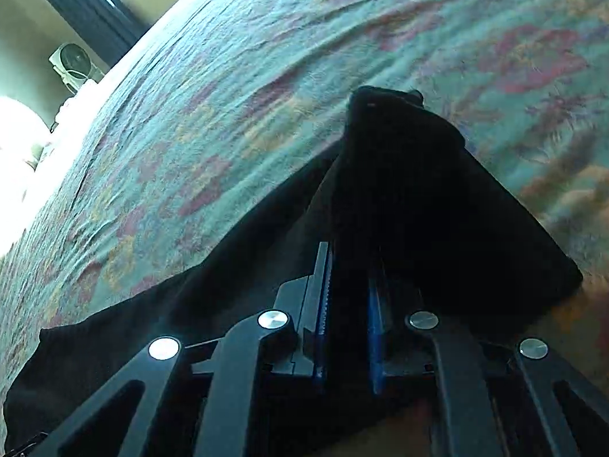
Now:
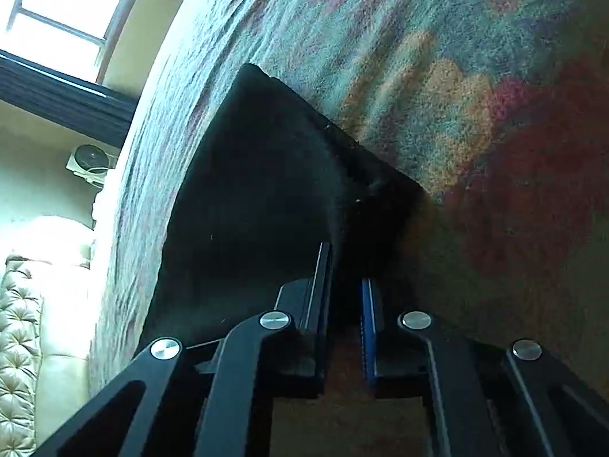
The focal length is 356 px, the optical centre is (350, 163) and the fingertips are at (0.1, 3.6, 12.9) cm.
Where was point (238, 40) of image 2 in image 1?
[354, 44]
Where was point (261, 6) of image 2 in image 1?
[392, 24]
